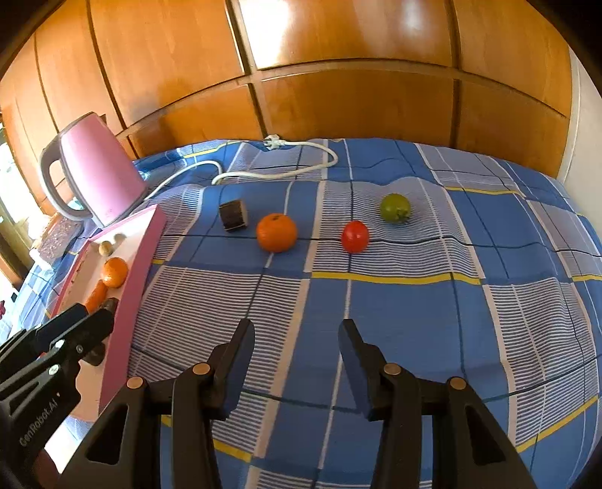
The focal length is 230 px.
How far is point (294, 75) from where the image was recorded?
31.1 cm

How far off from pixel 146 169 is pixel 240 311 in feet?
1.720

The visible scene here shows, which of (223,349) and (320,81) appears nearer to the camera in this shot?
(223,349)

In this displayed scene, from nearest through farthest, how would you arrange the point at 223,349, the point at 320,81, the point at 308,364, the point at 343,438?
the point at 223,349 < the point at 343,438 < the point at 308,364 < the point at 320,81

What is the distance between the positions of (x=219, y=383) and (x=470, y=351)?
16.4 centimetres

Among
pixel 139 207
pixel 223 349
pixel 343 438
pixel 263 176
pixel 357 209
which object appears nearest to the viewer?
pixel 223 349

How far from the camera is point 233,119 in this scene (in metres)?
0.390

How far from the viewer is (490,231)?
7.55 inches

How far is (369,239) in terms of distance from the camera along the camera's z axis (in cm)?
19.8

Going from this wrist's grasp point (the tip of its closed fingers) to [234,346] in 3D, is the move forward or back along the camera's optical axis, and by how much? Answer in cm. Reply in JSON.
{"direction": "back", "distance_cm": 4.0}

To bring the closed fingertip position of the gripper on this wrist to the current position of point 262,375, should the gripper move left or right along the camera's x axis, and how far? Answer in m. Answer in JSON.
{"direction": "left", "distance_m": 0.024}

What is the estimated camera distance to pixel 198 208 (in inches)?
11.84

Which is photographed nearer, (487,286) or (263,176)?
(487,286)

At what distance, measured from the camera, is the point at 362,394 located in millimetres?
72

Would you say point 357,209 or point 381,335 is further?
point 357,209

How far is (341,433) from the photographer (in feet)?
0.361

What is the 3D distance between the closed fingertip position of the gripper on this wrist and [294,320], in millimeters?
45

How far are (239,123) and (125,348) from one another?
17.08 inches

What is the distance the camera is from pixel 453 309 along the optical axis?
0.150 metres

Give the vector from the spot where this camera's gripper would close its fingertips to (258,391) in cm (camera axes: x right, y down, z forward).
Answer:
(-2.6, 5.0, 0.9)

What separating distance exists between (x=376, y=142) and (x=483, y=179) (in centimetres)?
19.2

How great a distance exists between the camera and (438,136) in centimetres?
33.8

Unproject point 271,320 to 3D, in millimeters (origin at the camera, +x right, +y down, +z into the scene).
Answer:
(-19, 45, 175)

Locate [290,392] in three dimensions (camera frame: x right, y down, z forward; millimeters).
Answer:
(-4, 85, 135)

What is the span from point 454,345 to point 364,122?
39.1cm

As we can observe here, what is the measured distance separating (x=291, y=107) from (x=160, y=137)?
32.5cm

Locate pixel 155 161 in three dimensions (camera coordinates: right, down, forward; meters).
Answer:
(-0.343, -0.247, 0.449)
